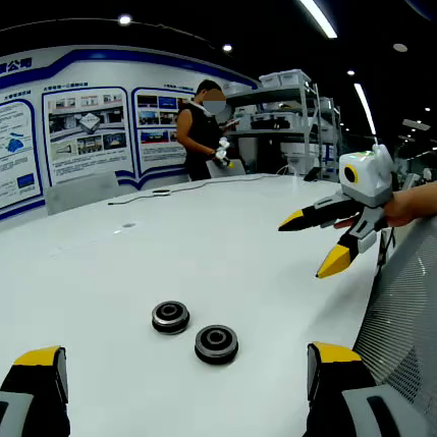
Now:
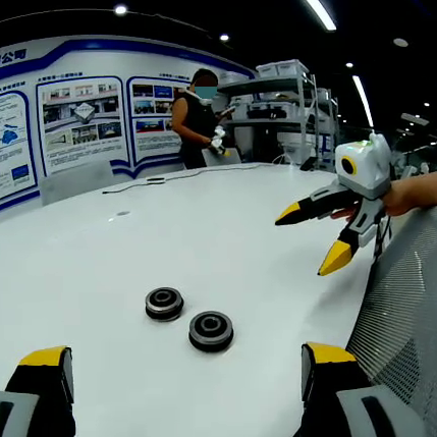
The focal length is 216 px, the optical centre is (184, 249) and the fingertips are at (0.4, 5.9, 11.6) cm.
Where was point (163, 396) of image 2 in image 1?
[168, 406]
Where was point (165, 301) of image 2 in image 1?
[171, 314]
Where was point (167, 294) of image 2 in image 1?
[173, 308]
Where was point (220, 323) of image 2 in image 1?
[225, 336]
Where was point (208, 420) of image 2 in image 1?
[212, 429]
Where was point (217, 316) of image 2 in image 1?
[222, 329]
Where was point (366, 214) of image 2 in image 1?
[366, 221]
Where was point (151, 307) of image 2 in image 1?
[157, 320]
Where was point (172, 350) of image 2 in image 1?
[177, 362]
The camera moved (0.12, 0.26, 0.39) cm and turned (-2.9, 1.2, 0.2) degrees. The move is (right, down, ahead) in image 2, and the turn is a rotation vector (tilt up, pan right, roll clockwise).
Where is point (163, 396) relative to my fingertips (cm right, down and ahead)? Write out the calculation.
Match in image 1: (168, 406)
Lens distortion: too large to triangulate
Estimated depth ≈ 15.1 cm
Right of the camera ≈ -1.7 cm
Down from the camera ≈ 12.5 cm
Offset = (right, down, depth) - fingertips = (-1.7, 12.5, 15.1) - (0.4, 5.9, 11.6) = (-2.1, 6.6, 3.5) cm
Between the fingers? no
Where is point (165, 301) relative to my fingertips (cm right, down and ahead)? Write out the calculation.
Match in image 1: (171, 314)
Lens distortion: small
Without the rotation = (171, 314) rotated by (2.9, -1.2, -0.2) degrees = (167, 302)
Disparity in x = 167 - 165 = 2 px, too small to triangulate
Estimated depth ≈ 23.4 cm
Right of the camera = (x - centre x) × depth / focal length = (165 - 184) × 23.4 / 216 = -2.1 cm
Down from the camera = (y - centre y) × depth / focal length = (301 - 249) × 23.4 / 216 = 5.6 cm
Offset = (right, down, depth) - fingertips = (-2.1, 5.6, 23.4) - (0.4, 5.9, 11.6) = (-2.5, -0.3, 11.8) cm
Between the fingers? no
